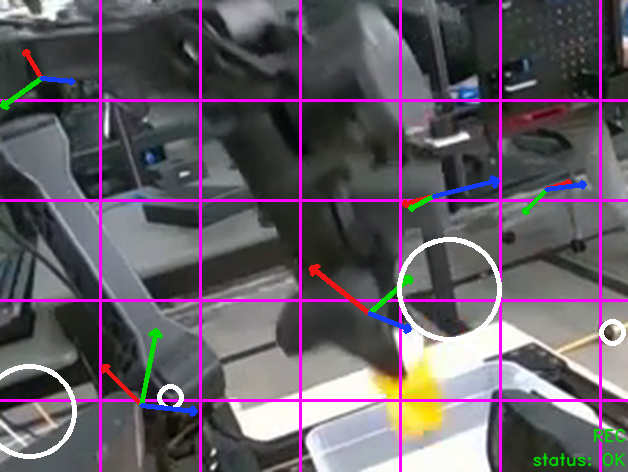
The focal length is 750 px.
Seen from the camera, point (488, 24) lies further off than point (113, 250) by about 158 cm.
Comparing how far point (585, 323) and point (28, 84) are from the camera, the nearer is point (28, 84).
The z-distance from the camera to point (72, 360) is 95 cm.
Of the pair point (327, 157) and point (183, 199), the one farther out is point (183, 199).
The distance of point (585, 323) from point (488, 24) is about 111 cm.
